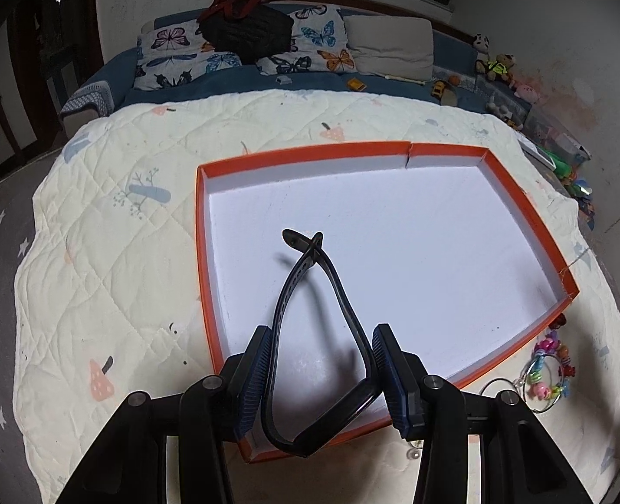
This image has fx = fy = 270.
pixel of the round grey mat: Not in view.
